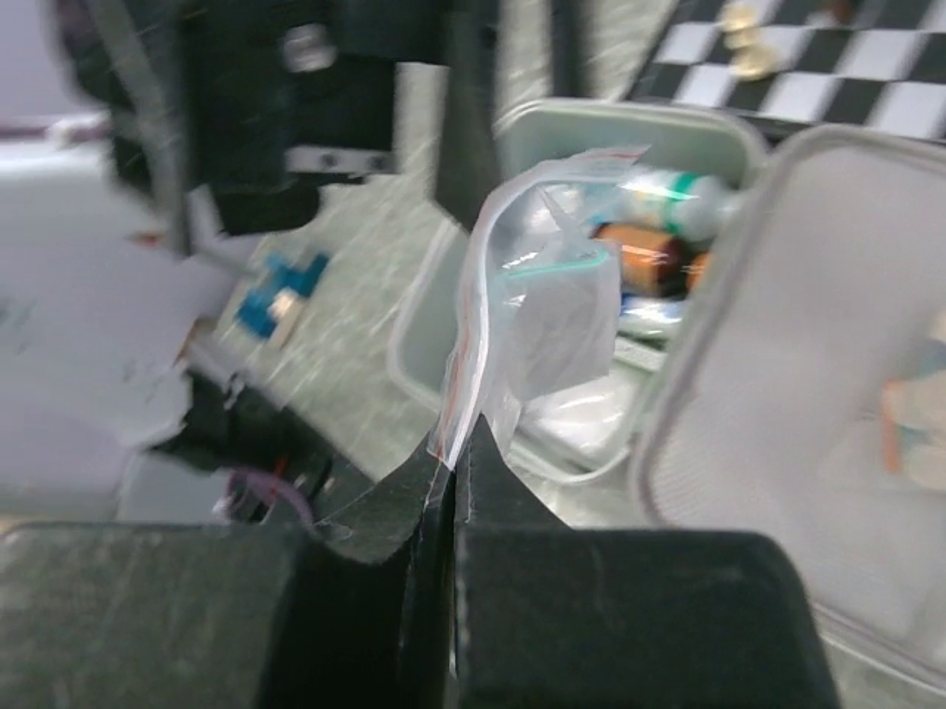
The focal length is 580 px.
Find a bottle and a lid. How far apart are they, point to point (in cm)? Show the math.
Bottle: at (655, 259), depth: about 39.4 cm
Lid: at (760, 439), depth: about 32.1 cm
Offset across the image: about 11.8 cm
Depth offset = 39.4 - 32.1 = 7.3 cm
Distance = sqrt(offset across the image^2 + depth offset^2) = sqrt(11.8^2 + 7.3^2) = 13.9 cm
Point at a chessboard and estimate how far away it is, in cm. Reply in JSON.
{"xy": [872, 73], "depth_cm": 37.5}
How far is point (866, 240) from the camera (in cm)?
31.3
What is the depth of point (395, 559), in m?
0.053
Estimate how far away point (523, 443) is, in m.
0.441
